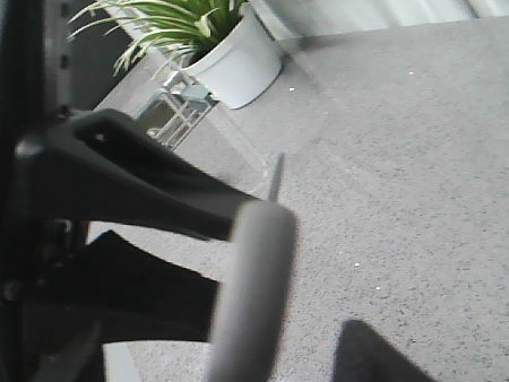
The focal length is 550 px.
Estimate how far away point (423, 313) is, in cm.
46.2
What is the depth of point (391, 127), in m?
0.692
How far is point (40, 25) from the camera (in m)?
0.163
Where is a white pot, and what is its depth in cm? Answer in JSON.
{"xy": [238, 69], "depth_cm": 104.8}
